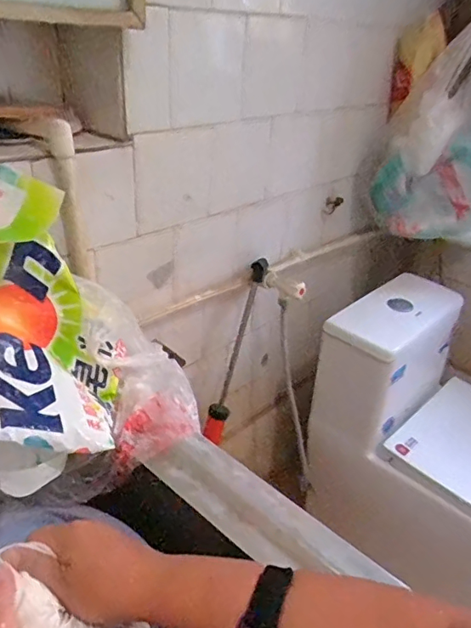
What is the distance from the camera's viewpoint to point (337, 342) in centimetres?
99.6

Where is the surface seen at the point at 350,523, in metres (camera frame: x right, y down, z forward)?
(0.278, 0.505, 1.176)

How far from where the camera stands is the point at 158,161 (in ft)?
2.413

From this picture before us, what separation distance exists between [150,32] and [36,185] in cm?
26.5

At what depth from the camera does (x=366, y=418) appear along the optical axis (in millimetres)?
1029

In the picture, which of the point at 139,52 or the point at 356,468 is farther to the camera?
the point at 356,468

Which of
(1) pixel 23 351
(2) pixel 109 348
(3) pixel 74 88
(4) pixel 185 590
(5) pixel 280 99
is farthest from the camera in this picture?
(5) pixel 280 99

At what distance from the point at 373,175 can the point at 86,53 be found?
24.20 inches

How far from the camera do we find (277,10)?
740 millimetres

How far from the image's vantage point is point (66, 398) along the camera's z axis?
20.80 inches

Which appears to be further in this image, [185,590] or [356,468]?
[356,468]

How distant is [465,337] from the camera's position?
1418 mm

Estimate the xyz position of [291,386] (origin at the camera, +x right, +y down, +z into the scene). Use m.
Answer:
(0.118, 0.153, 1.053)

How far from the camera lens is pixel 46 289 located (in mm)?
578

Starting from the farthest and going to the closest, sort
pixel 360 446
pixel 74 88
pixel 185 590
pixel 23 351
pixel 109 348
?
pixel 360 446 > pixel 74 88 > pixel 109 348 > pixel 23 351 > pixel 185 590

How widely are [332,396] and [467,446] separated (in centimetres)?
28.9

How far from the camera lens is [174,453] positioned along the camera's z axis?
553mm

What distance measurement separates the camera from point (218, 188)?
2.769ft

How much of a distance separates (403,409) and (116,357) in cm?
67.5

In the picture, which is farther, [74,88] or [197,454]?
[74,88]

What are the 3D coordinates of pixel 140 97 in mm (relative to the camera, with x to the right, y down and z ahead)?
(-123, -282, 677)

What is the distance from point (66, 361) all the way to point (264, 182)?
49.6cm

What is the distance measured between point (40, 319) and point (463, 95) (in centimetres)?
76.9
